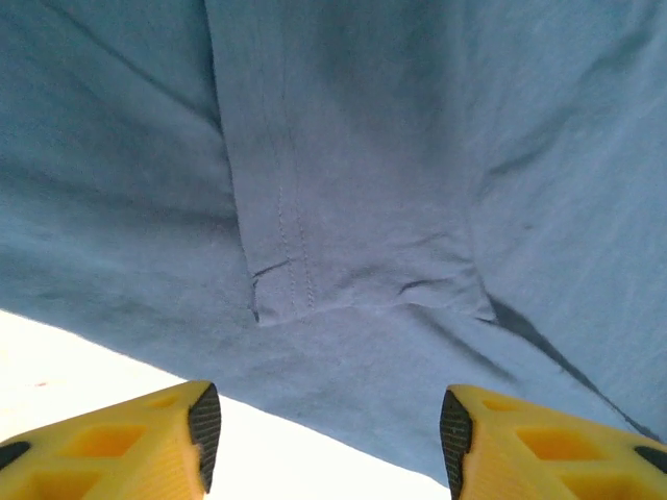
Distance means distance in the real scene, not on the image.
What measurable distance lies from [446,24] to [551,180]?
0.090 m

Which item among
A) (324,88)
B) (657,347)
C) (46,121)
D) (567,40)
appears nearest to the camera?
(46,121)

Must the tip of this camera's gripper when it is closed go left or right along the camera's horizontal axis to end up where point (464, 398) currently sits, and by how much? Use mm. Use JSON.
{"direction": "right", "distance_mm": 27}

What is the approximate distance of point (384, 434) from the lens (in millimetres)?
220

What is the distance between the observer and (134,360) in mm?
145

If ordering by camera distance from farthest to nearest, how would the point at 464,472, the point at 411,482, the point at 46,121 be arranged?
the point at 411,482
the point at 46,121
the point at 464,472

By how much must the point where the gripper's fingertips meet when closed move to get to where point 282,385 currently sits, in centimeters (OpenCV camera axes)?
(-2.0, 2.3, 8.3)

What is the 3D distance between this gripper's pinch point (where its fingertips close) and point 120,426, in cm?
4.3

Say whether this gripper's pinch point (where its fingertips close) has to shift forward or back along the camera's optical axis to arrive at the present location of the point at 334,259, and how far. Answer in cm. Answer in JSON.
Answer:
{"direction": "forward", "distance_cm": 6.4}

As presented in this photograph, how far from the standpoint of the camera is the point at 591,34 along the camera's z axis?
15.7 cm

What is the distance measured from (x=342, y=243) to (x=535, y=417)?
9.4 cm

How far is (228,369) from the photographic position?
0.162 meters

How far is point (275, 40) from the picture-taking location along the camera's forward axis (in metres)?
0.117

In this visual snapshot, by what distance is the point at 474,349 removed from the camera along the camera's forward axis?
21.6 centimetres

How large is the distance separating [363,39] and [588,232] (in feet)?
0.519

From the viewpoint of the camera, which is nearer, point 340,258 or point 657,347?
point 340,258

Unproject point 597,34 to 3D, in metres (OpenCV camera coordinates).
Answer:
(0.105, -0.085, 0.158)

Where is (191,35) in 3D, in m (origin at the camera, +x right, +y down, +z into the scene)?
(-0.036, -0.059, 0.109)

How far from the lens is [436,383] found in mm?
217

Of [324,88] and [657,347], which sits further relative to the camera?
[657,347]

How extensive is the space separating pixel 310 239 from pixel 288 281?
0.061ft

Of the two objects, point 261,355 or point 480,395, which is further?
point 261,355

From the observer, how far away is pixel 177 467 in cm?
7.1

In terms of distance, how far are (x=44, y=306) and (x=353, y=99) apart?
11.7 cm

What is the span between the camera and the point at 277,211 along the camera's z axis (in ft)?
0.461

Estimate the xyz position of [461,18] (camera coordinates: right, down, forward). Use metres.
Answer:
(0.045, -0.078, 0.134)

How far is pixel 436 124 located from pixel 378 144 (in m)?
0.024
